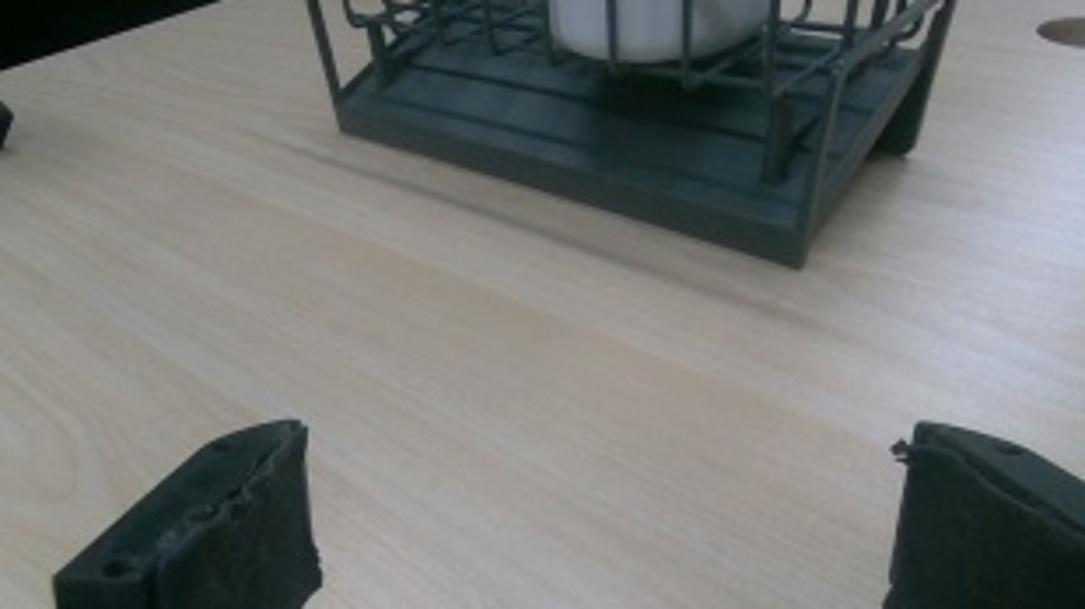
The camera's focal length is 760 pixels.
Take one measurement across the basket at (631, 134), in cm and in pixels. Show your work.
Physical size ≈ 24.0 cm
Edge pixels: (341, 127), (918, 127)
Apparent size = 918 - 341 = 577 px
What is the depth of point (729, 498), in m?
0.171
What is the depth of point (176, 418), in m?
0.211
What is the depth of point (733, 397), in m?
0.197
